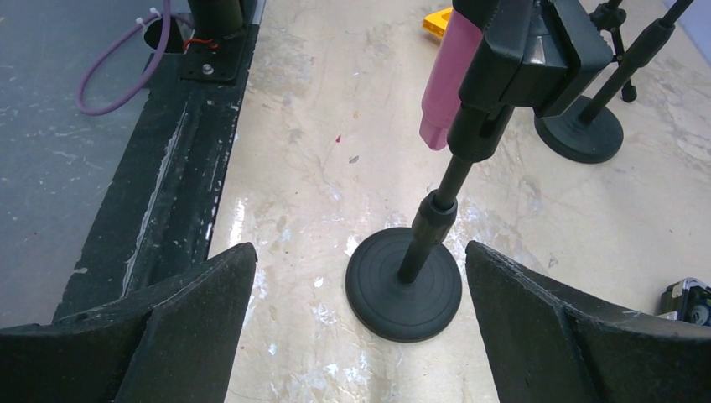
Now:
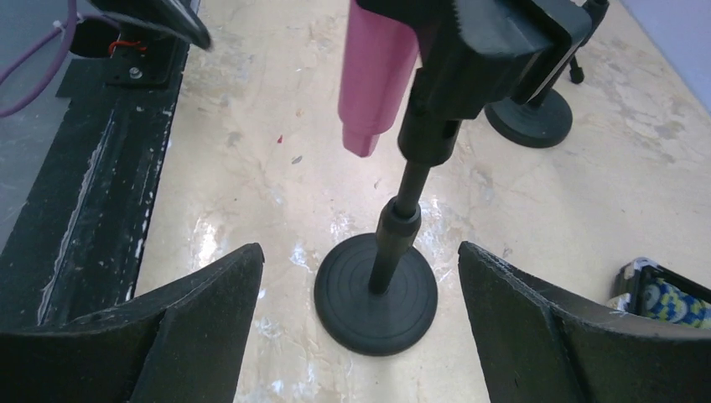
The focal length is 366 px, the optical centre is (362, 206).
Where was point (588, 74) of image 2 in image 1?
[640, 93]
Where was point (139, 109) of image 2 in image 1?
[209, 103]
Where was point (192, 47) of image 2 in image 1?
[257, 46]
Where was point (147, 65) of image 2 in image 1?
[217, 62]
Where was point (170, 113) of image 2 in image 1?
[237, 108]
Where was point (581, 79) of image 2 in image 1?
[633, 97]
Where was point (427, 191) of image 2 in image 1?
[476, 197]
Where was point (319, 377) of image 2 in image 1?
[369, 364]
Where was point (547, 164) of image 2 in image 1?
[595, 179]
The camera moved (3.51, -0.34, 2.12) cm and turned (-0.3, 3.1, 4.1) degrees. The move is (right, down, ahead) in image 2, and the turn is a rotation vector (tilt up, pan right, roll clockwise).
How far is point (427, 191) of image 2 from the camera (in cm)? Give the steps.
In image 1: (476, 197)
Lens distortion: small
Corrected for the turn = (476, 197) rotated by (0.3, -3.1, -4.1) degrees = (454, 188)
Shift in x = 454 - 427 = 27 px
Pixels from centre = 454 - 362 = 92 px
Depth = (focal length × move right - pixels from centre × move ahead) / shift = (366 × 3.51 - 92 × 2.12) / 27 = (1284.66 - 195.04) / 27 = 1089.62 / 27 = 40.4 cm
